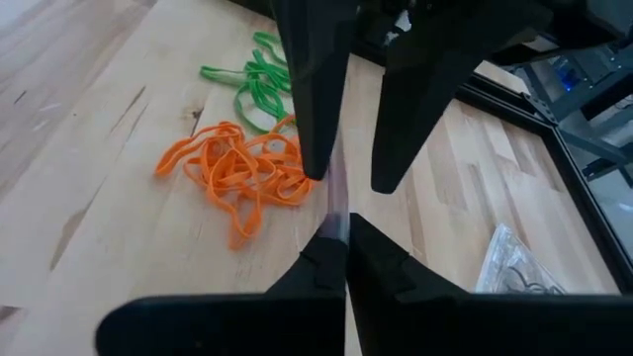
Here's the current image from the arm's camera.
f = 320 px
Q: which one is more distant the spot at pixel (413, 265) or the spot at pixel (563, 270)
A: Farther: the spot at pixel (563, 270)
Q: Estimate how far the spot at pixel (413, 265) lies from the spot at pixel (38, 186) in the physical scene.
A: ~9.5 inches
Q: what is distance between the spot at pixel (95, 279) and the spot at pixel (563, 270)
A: About 18.3 inches, straight-line.
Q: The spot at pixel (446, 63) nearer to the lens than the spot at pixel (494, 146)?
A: yes
